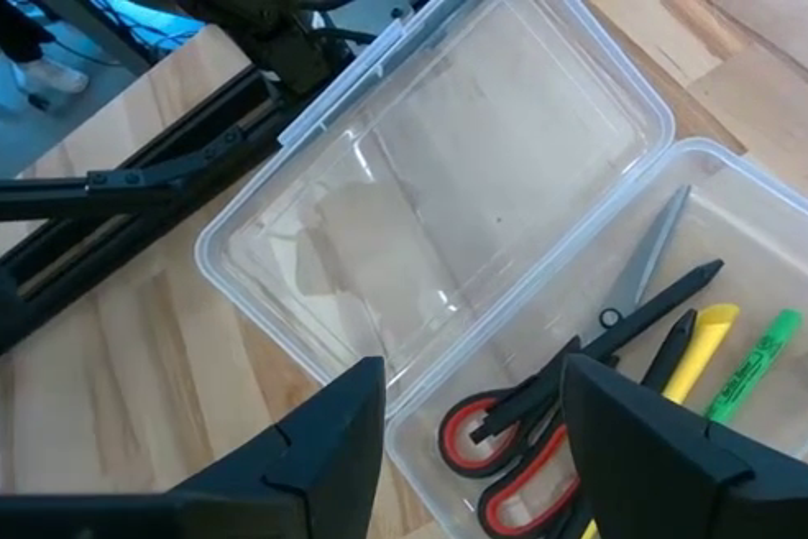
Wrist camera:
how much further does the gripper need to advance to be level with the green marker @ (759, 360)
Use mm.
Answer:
113 mm
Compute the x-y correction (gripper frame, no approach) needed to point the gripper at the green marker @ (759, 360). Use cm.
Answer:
right 13.3 cm, down 5.3 cm
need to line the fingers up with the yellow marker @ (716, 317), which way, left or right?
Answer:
right
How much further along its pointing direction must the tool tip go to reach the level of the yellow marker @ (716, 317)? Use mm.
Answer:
130 mm
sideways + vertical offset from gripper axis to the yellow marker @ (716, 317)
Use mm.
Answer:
right 120 mm, down 40 mm
